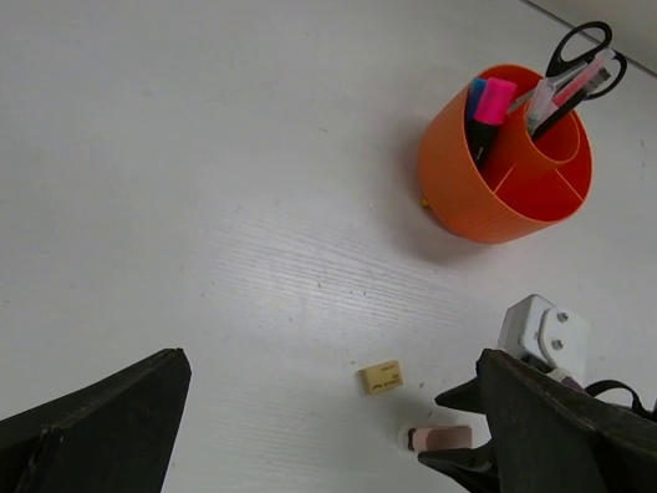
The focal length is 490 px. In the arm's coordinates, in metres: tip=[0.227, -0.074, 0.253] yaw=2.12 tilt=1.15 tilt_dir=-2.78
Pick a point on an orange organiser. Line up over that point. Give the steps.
Orange organiser: at (531, 186)
Where the gripper would land: (219, 393)
Error right in the picture ~ 0.256 m
Error up in the picture ~ 0.185 m
Picture right, in the arm's axes = (cos(yaw), sin(yaw)) = (cos(2.12), sin(2.12)) = (-0.522, 0.853)
Picture up, in the arm's axes = (-sin(yaw), cos(yaw)) = (-0.853, -0.522)
Move = error right * picture right + error up * picture up = 0.256 * (-0.522, 0.853) + 0.185 * (-0.853, -0.522) = (-0.291, 0.122) m
New position = tip + move = (0.227, -0.074) + (-0.291, 0.122) = (-0.064, 0.048) m
Length of the move = sqrt((-0.291)**2 + 0.122**2) = 0.316 m
Lined up already (within 0.02 m)? 0.316 >= 0.02, so no
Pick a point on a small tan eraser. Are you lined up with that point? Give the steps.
Small tan eraser: at (382, 376)
Where the gripper would land: (219, 393)
Error right in the picture ~ 0.134 m
Error up in the picture ~ 0.015 m
Picture right, in the arm's axes = (cos(yaw), sin(yaw)) = (cos(2.12), sin(2.12)) = (-0.522, 0.853)
Picture up, in the arm's axes = (-sin(yaw), cos(yaw)) = (-0.853, -0.522)
Move = error right * picture right + error up * picture up = 0.134 * (-0.522, 0.853) + 0.015 * (-0.853, -0.522) = (-0.083, 0.106) m
New position = tip + move = (0.227, -0.074) + (-0.083, 0.106) = (0.144, 0.032) m
Length of the move = sqrt((-0.083)**2 + 0.106**2) = 0.135 m
Lined up (within 0.02 m)? 0.135 >= 0.02, so no
